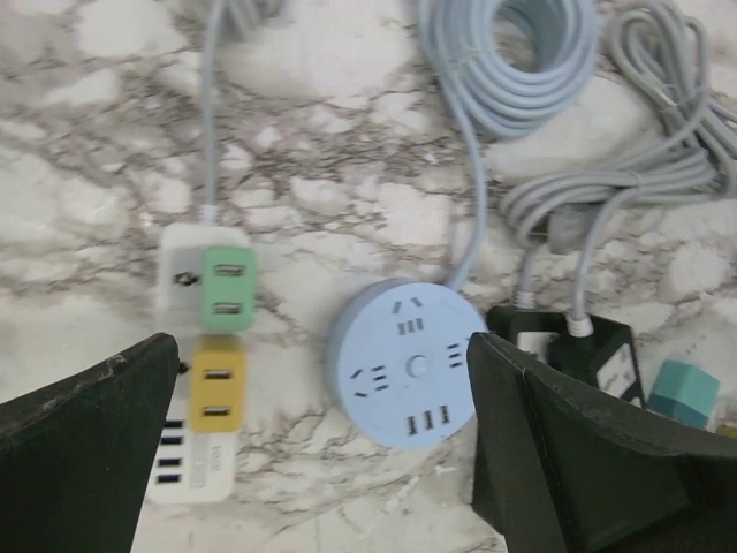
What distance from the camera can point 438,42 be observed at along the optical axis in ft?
1.049

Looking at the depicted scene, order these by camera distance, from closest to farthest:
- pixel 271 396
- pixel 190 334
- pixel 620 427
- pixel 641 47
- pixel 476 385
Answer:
pixel 620 427
pixel 476 385
pixel 190 334
pixel 271 396
pixel 641 47

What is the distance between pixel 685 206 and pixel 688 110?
0.268 feet

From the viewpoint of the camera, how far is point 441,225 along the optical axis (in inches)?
13.85

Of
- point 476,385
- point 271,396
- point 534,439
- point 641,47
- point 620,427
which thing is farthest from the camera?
point 641,47

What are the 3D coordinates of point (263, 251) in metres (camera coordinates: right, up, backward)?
(-0.067, 0.016, -0.312)

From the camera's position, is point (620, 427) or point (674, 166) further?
point (674, 166)

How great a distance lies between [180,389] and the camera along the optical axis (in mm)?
271

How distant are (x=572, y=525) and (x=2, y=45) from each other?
1.102 ft

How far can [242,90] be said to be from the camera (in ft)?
0.992

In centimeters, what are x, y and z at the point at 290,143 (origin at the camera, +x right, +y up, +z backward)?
(-4.9, 8.4, -31.4)

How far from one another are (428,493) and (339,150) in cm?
25.0

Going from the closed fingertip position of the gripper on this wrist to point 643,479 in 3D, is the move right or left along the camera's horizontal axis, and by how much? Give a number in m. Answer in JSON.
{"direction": "right", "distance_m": 0.050}

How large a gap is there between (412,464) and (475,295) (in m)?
0.129

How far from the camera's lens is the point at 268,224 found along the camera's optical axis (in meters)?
0.312

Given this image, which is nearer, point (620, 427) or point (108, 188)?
point (620, 427)

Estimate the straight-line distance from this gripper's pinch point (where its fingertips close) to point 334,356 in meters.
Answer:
0.166

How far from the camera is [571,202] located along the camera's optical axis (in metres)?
0.345

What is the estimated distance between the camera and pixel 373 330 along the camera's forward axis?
12.13 inches

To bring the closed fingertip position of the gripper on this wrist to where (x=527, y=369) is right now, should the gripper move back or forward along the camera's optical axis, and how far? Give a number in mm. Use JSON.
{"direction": "back", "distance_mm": 36}

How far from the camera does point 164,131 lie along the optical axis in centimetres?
28.9

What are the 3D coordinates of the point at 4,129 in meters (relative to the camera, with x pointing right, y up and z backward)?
(-0.199, 0.080, -0.262)

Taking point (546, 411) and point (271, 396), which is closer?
point (546, 411)

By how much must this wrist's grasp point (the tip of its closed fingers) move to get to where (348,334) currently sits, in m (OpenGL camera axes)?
(0.001, -0.015, -0.155)

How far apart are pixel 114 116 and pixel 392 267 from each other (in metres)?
0.193

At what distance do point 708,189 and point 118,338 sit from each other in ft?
1.484

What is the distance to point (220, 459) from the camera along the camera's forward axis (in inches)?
11.03
